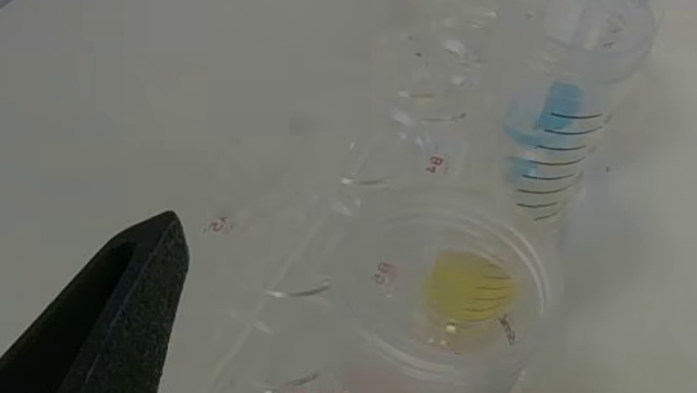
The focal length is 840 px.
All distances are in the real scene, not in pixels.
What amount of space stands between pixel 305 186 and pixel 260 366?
0.259 feet

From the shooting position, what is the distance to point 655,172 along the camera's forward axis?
1.020ft

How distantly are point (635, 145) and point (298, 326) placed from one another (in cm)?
15.7

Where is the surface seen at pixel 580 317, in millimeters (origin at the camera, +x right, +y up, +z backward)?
(75, -39, -261)

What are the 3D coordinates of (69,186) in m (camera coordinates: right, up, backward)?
(-0.095, 0.003, -0.301)

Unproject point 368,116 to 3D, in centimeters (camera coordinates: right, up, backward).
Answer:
(0.9, 3.0, -32.9)

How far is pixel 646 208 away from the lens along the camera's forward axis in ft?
0.974

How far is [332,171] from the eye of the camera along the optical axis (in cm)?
30.7

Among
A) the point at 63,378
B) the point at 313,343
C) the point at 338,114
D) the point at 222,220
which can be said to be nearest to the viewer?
the point at 63,378

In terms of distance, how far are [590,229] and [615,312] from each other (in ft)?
0.121

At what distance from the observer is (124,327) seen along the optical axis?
0.331 feet

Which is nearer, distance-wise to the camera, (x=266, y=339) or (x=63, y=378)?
(x=63, y=378)

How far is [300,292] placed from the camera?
0.265m

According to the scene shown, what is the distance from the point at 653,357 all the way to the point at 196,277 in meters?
0.147

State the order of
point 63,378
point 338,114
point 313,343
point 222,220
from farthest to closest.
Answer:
1. point 338,114
2. point 222,220
3. point 313,343
4. point 63,378

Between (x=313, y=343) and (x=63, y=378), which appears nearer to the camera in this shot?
(x=63, y=378)

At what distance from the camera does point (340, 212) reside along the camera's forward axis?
0.292 meters

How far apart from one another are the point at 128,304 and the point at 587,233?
0.711ft

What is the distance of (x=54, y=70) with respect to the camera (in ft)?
1.141

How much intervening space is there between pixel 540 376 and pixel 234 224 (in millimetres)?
115

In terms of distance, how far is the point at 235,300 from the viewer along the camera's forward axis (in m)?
0.264

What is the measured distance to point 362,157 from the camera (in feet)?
1.026
